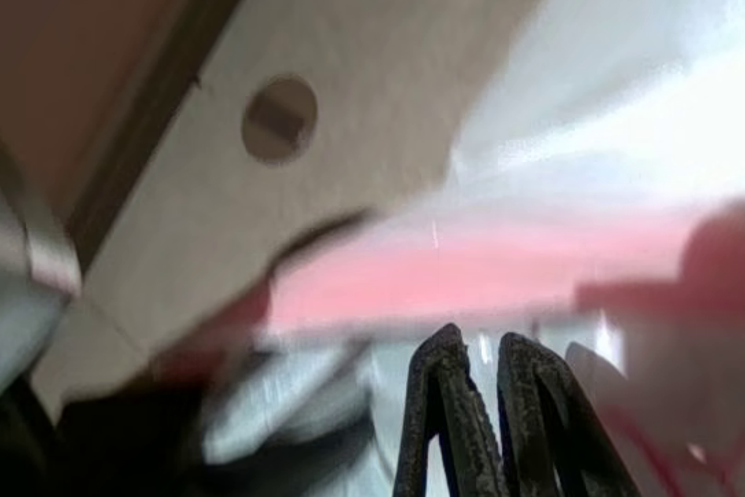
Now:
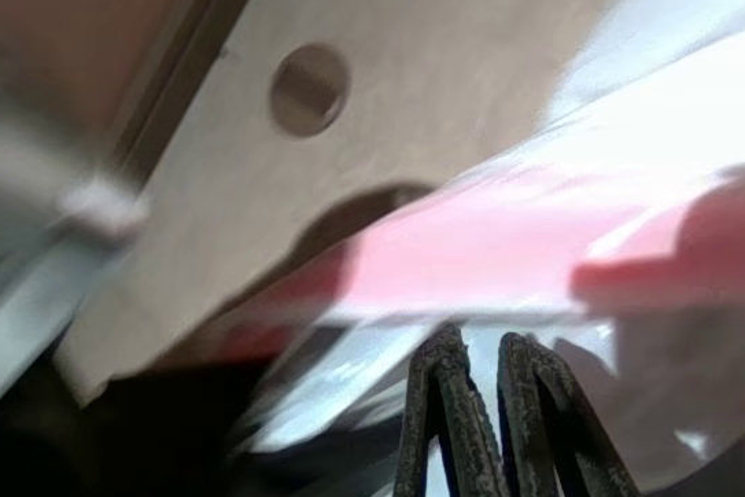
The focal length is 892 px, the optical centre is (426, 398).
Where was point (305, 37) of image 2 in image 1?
[276, 70]
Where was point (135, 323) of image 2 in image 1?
[112, 340]
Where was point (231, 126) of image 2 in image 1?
[204, 154]
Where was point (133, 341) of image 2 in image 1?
[110, 356]
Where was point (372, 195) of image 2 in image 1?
[339, 220]
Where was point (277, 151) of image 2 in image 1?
[249, 177]
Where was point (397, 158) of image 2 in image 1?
[362, 186]
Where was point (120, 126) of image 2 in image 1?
[94, 160]
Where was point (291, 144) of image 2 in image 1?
[262, 171]
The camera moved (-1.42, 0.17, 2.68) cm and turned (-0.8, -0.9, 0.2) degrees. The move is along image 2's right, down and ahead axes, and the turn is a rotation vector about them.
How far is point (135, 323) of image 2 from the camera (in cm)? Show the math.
In image 1: (112, 340)
Lens distortion: small
Corrected for the turn = (112, 340) rotated by (0.8, 0.9, -0.2) degrees = (127, 329)
Shift in x = 127 − 135 = -8 px, too small to triangulate
Depth by eye ≈ 61.0 cm
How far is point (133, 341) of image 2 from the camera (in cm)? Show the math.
In image 1: (110, 356)
Lens distortion: small
Corrected for the turn = (110, 356) rotated by (0.8, 0.9, -0.2) degrees = (125, 345)
Shift in x = 125 − 133 = -8 px, too small to triangulate
Depth by eye ≈ 60.9 cm
